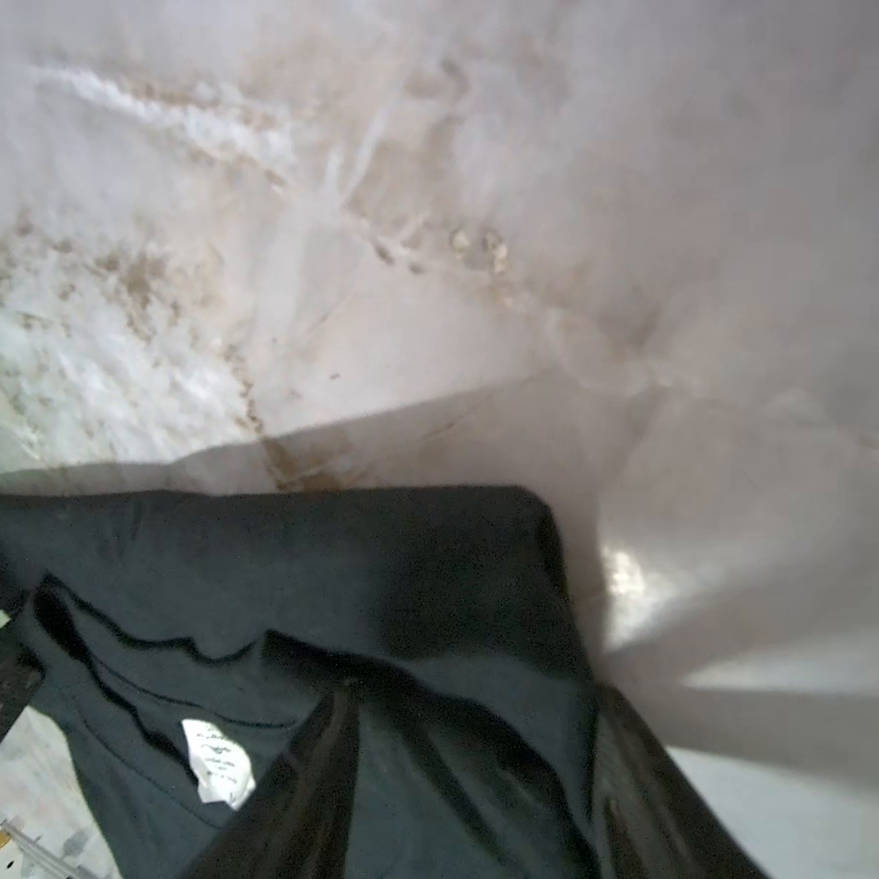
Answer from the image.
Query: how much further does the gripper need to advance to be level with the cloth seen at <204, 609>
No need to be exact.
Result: About 3 cm.
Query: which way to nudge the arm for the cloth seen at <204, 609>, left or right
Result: Left.
